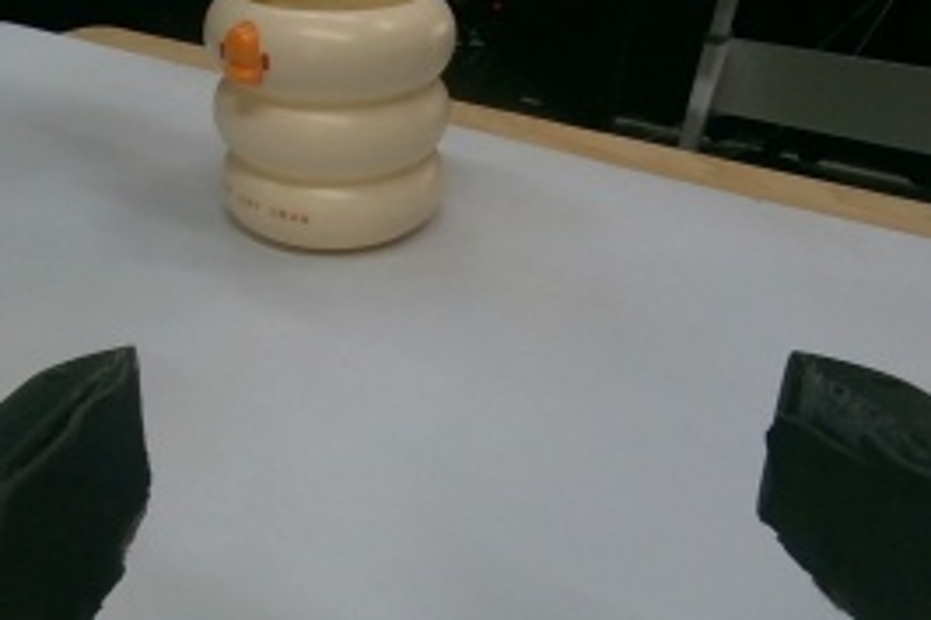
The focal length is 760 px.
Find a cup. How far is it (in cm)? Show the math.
Position in the image: (330, 103)
Edges: (215, 110), (449, 110)
Span in pixels = 449 − 215 = 234 px
Physical span ≈ 9.8 cm
Distance = focal length × physical span / span in pixels = 760 × 9.8 / 234 = 31.8 cm
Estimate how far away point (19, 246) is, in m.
0.334
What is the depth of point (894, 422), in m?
0.073
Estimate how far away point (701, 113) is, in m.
1.571
